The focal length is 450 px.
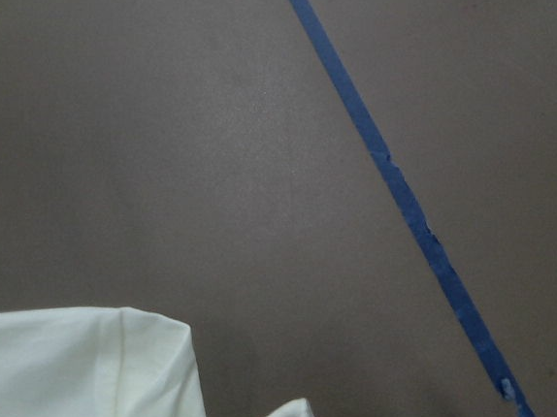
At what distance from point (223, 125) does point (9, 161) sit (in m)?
0.111

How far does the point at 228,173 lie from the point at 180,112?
0.044 meters

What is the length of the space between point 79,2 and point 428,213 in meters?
0.230

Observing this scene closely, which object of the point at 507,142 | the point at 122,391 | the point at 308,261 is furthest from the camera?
the point at 507,142

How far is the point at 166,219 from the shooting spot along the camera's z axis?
8.60 inches

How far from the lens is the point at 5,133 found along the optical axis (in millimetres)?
231

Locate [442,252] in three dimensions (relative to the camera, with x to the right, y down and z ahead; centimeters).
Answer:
(7.8, 2.1, 21.6)

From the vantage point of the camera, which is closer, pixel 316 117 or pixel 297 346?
pixel 297 346

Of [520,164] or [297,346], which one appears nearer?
[297,346]

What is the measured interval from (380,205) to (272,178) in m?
0.055

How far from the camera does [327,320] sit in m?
0.205

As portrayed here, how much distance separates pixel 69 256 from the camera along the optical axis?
0.691ft

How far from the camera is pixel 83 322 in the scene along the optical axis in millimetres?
195

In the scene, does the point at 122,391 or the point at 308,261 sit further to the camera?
the point at 308,261

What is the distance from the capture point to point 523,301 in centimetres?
20.9

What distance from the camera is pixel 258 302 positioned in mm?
207

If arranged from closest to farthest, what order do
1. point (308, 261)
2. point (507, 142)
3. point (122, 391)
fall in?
point (122, 391), point (308, 261), point (507, 142)

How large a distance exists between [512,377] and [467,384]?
0.068 feet

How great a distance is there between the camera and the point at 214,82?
0.799 ft

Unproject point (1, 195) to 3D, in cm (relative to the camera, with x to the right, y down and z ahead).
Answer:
(-13.8, -0.7, 22.0)

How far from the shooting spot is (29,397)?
0.186 meters

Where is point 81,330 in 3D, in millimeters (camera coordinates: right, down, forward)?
(-86, 53, 194)

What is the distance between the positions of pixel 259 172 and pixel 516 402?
0.510ft
